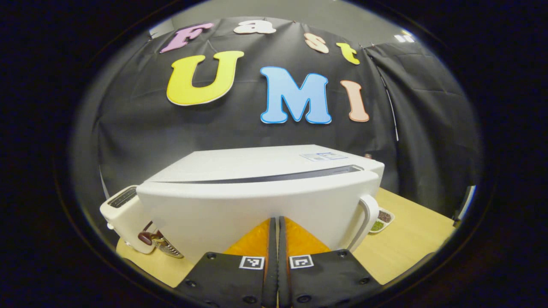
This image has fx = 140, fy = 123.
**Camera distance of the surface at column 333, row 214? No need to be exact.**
Roughly 15 centimeters

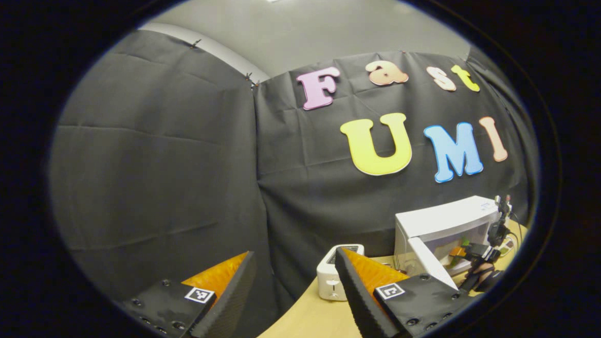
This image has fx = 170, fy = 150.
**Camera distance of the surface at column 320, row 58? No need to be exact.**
Roughly 196 centimeters

